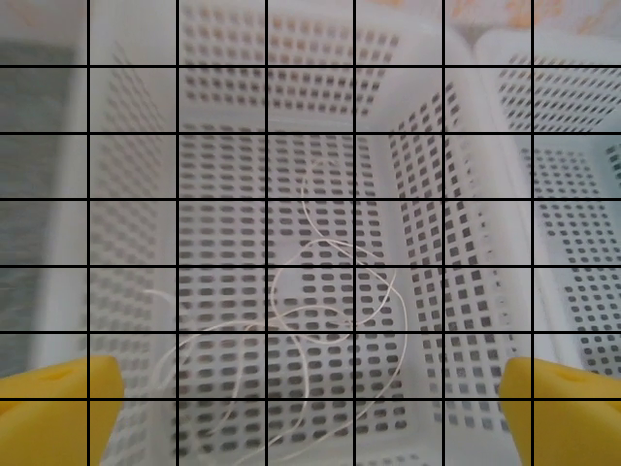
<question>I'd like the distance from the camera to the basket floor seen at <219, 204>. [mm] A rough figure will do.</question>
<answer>306 millimetres</answer>
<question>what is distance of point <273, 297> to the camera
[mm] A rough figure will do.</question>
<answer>292 millimetres</answer>
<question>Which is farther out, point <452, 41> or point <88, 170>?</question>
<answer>Point <452, 41></answer>
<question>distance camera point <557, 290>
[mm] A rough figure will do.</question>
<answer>235 millimetres</answer>
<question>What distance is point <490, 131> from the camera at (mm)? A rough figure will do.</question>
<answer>267 millimetres</answer>
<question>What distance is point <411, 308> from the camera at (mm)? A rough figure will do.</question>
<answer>308 millimetres</answer>
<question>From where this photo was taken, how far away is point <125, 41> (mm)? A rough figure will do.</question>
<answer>238 millimetres</answer>
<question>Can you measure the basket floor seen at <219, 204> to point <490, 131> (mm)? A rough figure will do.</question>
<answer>209 millimetres</answer>
